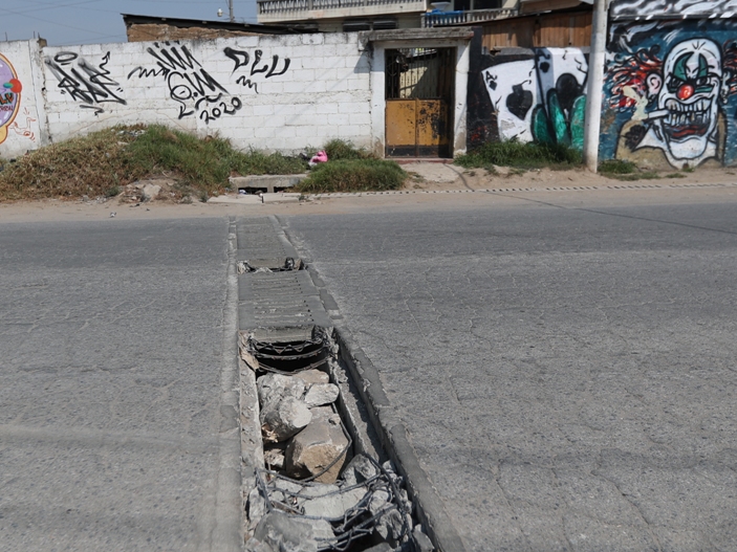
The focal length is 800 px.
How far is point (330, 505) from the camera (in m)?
3.430
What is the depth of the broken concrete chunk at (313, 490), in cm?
351.6
